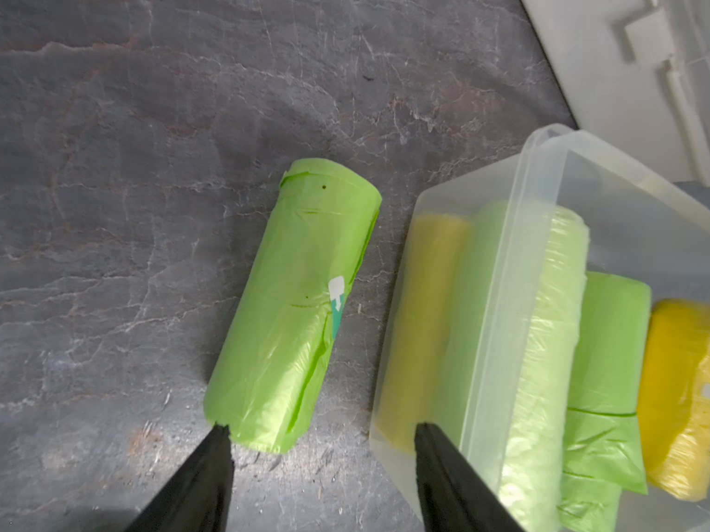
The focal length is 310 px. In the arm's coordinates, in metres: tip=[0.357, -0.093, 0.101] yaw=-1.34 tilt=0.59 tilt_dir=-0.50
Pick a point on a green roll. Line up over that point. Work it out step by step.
Green roll: at (264, 387)
Spot straight below the gripper: (278, 391)
Error right in the image ≈ -0.006 m
Error up in the image ≈ 0.002 m
Image right, in the arm's axes = (cos(yaw), sin(yaw)) = (cos(-1.34), sin(-1.34)) = (0.229, -0.973)
Image up, in the arm's axes = (-sin(yaw), cos(yaw)) = (0.973, 0.229)
Move = error right × image right + error up × image up = -0.006 × (0.229, -0.973) + 0.002 × (0.973, 0.229) = (0.001, 0.006) m
Target = tip + move = (0.357, -0.093) + (0.001, 0.006) = (0.358, -0.087) m
Distance to move = √(0.001² + 0.006²) = 0.006 m
Lined up to begin with (within 0.02 m)? 0.006 < 0.02, so yes
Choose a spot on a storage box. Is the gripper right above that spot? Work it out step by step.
Storage box: at (660, 240)
Spot straight below the gripper: (278, 391)
Error right in the image ≈ 0.274 m
Error up in the image ≈ 0.065 m
Image right, in the arm's axes = (cos(yaw), sin(yaw)) = (cos(-1.34), sin(-1.34)) = (0.229, -0.973)
Image up, in the arm's axes = (-sin(yaw), cos(yaw)) = (0.973, 0.229)
Move = error right × image right + error up × image up = 0.274 × (0.229, -0.973) + 0.065 × (0.973, 0.229) = (0.126, -0.252) m
Target = tip + move = (0.357, -0.093) + (0.126, -0.252) = (0.483, -0.345) m
Distance to move = √(0.126² + (-0.252)²) = 0.282 m
Lined up (within 0.02 m)? 0.282 ≥ 0.02, so no
